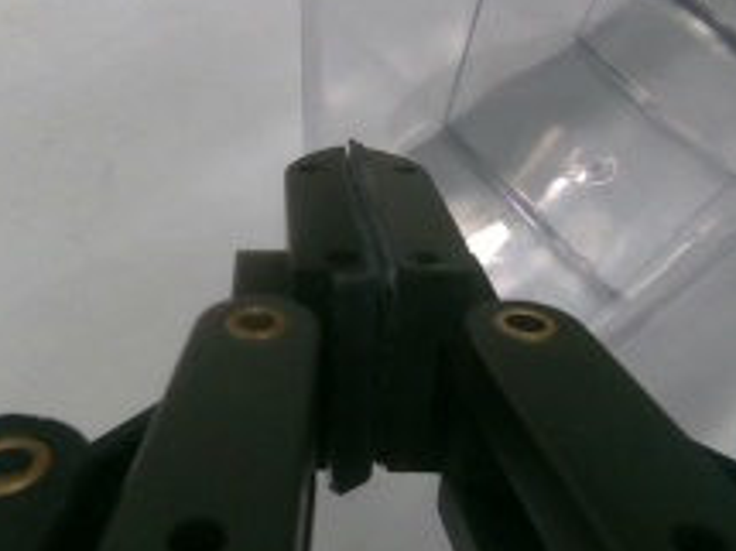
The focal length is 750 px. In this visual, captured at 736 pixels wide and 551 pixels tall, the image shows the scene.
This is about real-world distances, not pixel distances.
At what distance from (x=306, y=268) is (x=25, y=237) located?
0.288ft

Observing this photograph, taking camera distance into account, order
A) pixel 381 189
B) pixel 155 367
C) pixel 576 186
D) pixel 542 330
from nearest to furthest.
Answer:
1. pixel 542 330
2. pixel 381 189
3. pixel 155 367
4. pixel 576 186

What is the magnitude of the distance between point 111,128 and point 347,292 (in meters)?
0.099

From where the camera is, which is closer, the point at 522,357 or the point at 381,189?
the point at 522,357

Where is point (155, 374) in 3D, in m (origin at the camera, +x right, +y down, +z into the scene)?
(-0.041, 0.019, 0.141)

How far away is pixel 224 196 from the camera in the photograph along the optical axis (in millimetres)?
158

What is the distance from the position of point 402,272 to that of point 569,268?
78 millimetres

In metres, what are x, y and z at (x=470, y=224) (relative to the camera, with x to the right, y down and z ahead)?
(0.022, -0.011, 0.163)

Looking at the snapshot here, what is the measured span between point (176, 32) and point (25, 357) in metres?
0.086

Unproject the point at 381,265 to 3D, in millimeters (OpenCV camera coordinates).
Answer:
(1, -1, 93)

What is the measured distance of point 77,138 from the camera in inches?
6.36

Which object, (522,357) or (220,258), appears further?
(220,258)

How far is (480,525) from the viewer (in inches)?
3.27

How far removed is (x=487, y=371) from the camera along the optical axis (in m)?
0.077

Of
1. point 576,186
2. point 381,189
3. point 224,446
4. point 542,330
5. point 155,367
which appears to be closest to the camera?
point 224,446

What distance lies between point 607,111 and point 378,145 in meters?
0.054

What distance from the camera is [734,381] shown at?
14.9 cm

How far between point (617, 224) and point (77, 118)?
122 mm

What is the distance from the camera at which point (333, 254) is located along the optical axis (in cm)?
9.4

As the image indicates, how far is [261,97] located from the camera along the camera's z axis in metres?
0.170

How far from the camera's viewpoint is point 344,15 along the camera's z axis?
185 millimetres

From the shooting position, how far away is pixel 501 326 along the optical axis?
0.083 meters
